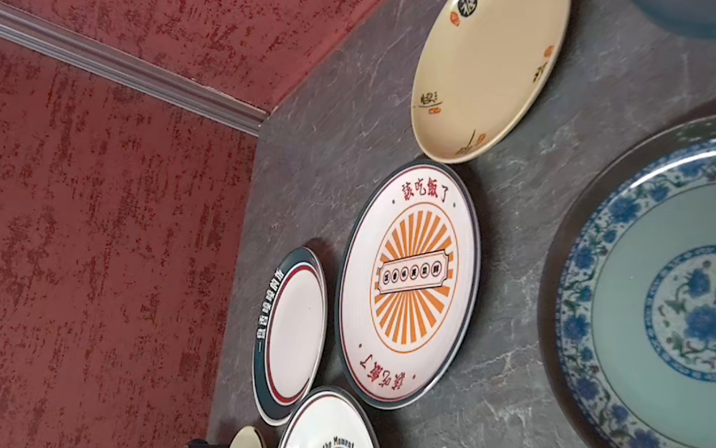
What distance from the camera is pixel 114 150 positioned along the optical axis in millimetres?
802

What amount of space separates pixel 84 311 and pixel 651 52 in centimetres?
77.1

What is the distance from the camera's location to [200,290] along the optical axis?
0.828 m

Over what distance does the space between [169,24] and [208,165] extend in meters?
0.228

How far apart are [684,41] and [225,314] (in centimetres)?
75.6

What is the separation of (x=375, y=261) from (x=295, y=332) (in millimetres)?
165

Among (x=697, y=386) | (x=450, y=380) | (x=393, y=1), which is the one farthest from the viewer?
(x=393, y=1)

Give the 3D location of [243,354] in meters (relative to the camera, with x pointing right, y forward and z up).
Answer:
(-0.162, 0.682, -0.175)

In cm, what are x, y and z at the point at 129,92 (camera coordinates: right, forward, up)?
(-37.5, 83.1, 20.0)

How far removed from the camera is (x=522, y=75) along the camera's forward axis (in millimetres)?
331

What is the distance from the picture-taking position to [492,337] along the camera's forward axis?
0.981ft

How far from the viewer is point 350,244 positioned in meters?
0.454

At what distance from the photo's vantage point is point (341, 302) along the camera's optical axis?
1.456ft

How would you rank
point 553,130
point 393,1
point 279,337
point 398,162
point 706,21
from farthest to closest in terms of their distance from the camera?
point 279,337, point 393,1, point 398,162, point 553,130, point 706,21

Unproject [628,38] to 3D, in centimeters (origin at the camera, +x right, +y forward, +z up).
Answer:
(15.1, 27.0, 9.6)

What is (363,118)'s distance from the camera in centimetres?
53.5

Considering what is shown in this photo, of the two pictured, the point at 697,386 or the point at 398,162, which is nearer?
the point at 697,386

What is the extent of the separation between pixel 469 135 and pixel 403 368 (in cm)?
17.2

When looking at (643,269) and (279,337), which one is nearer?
(643,269)

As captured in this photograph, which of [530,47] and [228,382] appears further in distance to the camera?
[228,382]

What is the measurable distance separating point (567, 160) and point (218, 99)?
0.722 m

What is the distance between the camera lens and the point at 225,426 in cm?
67.6

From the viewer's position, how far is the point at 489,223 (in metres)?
0.326
